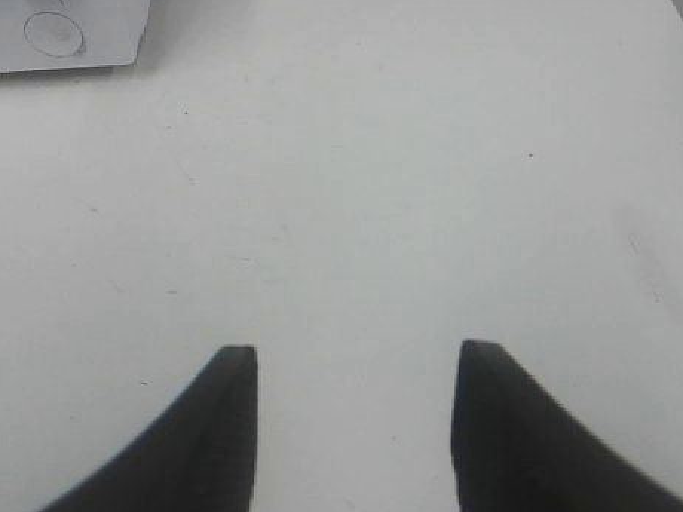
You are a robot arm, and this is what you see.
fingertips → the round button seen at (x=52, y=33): 440 mm
